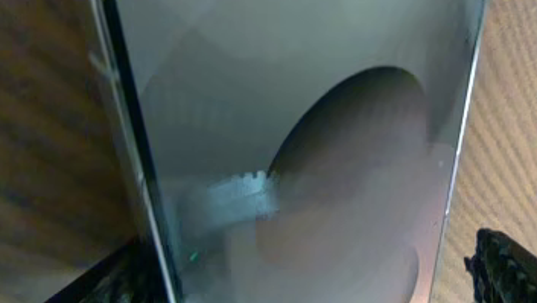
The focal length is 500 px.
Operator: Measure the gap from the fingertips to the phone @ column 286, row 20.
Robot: Roughly 2in
